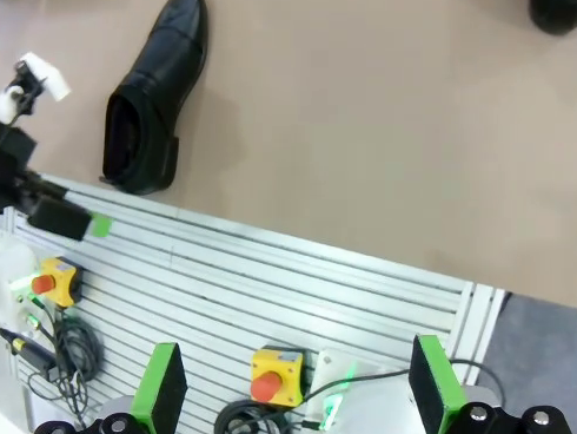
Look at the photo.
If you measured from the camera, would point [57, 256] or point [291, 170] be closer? Point [291, 170].
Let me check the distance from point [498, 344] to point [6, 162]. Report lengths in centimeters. 138.2 cm.
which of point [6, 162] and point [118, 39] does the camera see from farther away Point [118, 39].
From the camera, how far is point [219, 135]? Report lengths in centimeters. 52.2 cm.
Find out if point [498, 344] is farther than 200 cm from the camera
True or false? False.
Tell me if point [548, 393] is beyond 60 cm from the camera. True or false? True.
